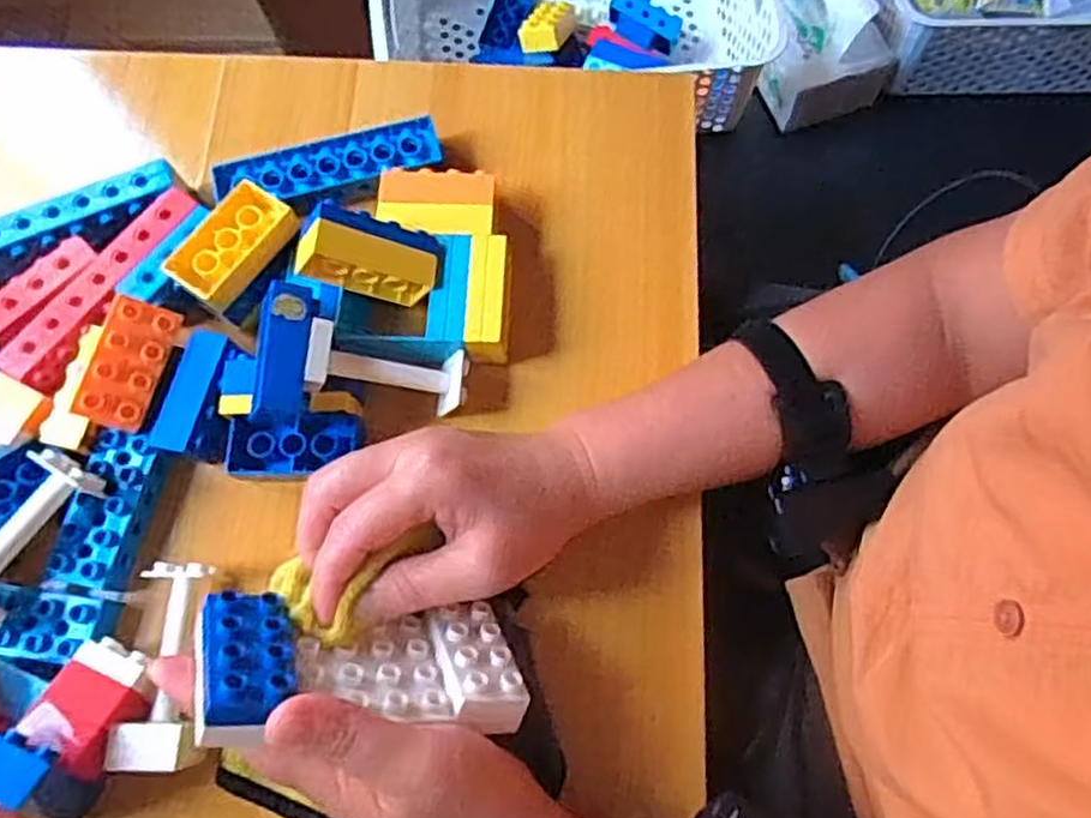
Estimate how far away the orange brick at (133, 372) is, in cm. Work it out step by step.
Endpoints: (149, 303), (100, 428)
Physical size ≈ 6.7 cm
Apparent size = sqrt((149 - 100)^2 + (428 - 303)^2) = 134 px
Focal length ≈ 820 px
Distance = focal length * physical size / apparent size = 820 * 6.7 / 134 = 41.0 cm
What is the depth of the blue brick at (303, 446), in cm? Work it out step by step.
Endpoints: (224, 452), (365, 438)
Physical size ≈ 7.2 cm
Apparent size = sqrt((365 - 224)^2 + (452 - 438)^2) = 142 px
Distance = focal length * physical size / apparent size = 820 * 7.2 / 142 = 41.6 cm
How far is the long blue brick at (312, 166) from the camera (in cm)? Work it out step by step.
Endpoints: (213, 195), (442, 144)
Physical size ≈ 13.6 cm
Apparent size = sqrt((442 - 213)^2 + (195 - 144)^2) = 235 px
Distance = focal length * physical size / apparent size = 820 * 13.6 / 235 = 47.5 cm
